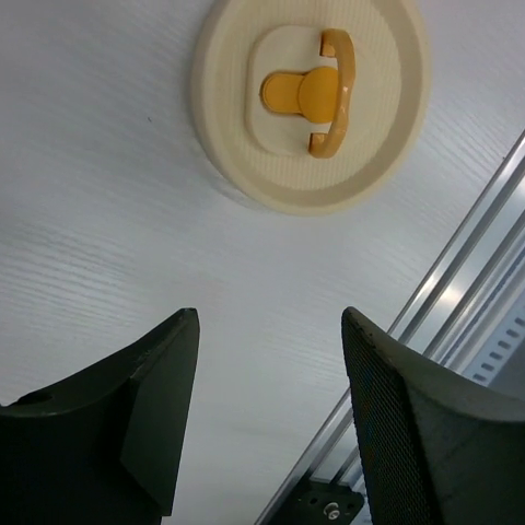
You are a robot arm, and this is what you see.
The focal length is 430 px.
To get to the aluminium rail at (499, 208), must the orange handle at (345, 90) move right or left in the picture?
right
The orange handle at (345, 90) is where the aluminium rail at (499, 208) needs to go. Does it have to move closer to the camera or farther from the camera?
closer
